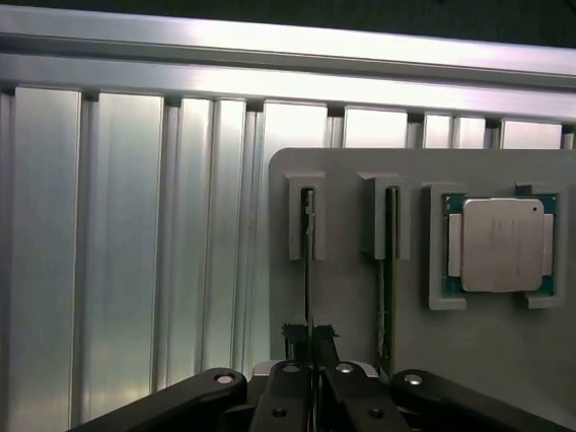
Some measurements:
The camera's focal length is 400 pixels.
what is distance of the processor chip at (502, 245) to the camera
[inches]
It's 7.1 in away.
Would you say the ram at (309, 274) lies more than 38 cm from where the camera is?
no
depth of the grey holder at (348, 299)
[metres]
The camera is 0.193 m from the grey holder at (348, 299).
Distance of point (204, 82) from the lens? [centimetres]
Somewhere near 19.5 cm.
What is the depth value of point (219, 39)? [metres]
Depth: 0.194 m.
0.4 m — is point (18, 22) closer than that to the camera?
yes
